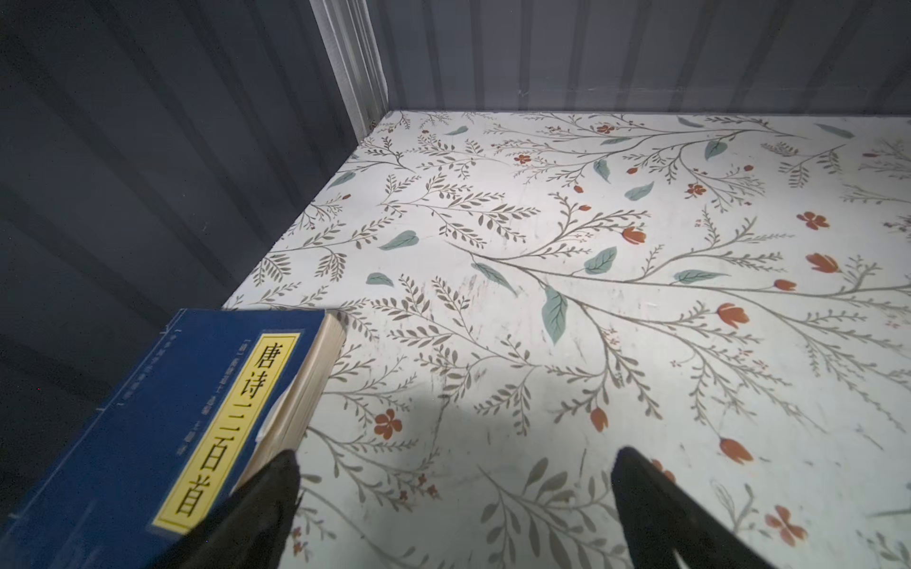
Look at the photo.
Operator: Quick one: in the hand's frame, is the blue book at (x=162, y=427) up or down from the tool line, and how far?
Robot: 52 mm down
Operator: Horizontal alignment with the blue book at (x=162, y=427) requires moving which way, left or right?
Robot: left
